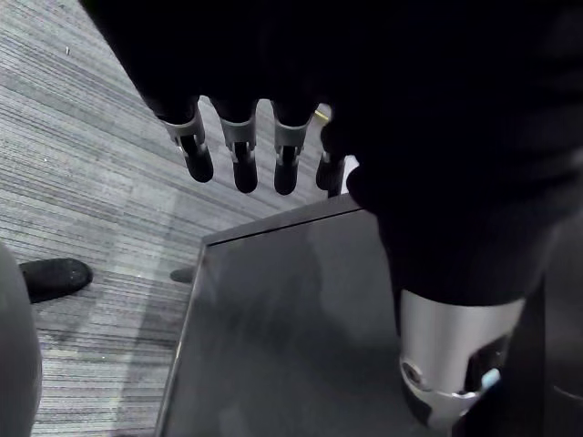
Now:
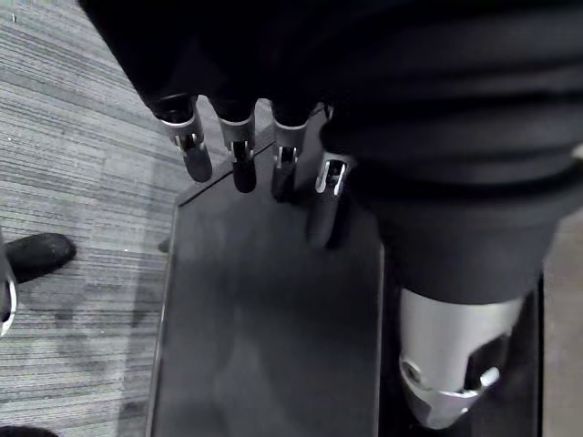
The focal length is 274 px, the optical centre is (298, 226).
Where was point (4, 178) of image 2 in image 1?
[33, 196]
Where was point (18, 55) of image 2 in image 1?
[66, 85]
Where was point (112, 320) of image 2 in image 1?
[115, 346]
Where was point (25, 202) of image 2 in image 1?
[49, 221]
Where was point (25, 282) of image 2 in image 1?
[38, 302]
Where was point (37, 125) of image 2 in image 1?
[74, 149]
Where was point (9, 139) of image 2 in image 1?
[45, 160]
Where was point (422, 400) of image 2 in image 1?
on the gripper
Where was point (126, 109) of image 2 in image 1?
[159, 143]
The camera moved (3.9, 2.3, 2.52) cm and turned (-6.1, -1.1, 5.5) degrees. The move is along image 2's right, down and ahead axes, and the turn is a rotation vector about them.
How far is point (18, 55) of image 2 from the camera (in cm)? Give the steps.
In image 1: (66, 85)
Lens distortion: too large to triangulate
Depth ≈ 48.3 cm
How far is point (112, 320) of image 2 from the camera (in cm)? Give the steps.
In image 1: (115, 346)
Lens distortion: small
Without the rotation = (115, 346) rotated by (6.1, 1.1, -5.5) degrees = (140, 327)
Disparity in x = 140 − 112 = 28 px
Pixels from centre = 140 − 298 = -158 px
Depth = (focal length × move right − pixels from centre × move ahead) / disparity = (274 × 3.9 − (-158) × 2.52) / 28 = (1068.6 − (-398.16)) / 28 = 1466.76 / 28 = 52.4 cm
